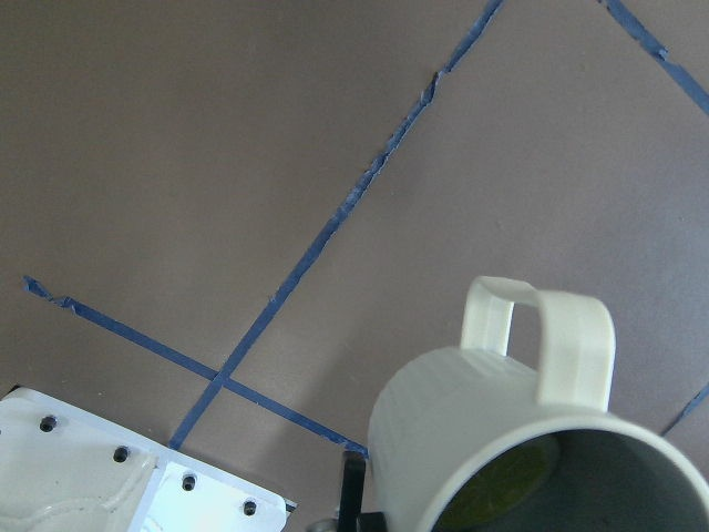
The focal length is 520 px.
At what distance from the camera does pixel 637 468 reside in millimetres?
194

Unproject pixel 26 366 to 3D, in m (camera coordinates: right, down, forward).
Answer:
(-0.250, 0.074, 0.390)

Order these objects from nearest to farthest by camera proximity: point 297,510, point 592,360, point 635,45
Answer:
point 592,360, point 635,45, point 297,510

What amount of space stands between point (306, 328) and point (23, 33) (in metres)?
0.269

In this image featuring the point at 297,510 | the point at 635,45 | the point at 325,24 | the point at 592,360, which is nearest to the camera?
the point at 592,360

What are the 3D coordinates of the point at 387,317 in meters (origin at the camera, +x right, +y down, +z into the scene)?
(0.026, 0.039, 0.416)

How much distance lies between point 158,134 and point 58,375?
0.205 meters

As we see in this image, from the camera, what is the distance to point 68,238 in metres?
0.360

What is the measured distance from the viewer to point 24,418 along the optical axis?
15.47 inches

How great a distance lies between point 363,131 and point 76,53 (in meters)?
0.187

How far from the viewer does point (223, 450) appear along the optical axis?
442 mm

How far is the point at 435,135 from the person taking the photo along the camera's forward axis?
1.205 feet

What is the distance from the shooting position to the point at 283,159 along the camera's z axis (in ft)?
1.178

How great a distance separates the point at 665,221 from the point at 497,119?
0.560 ft

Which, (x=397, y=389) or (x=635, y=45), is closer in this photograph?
(x=397, y=389)

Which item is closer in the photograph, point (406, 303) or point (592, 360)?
point (592, 360)

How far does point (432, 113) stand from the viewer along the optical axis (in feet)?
1.185

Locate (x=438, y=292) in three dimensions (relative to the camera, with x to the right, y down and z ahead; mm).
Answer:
(67, 18, 413)

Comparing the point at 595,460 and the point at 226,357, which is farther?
the point at 226,357

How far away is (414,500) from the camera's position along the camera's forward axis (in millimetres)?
151

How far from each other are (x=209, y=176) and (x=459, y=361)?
22.9cm

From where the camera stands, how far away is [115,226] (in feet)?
1.184

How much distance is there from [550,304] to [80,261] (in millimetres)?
325
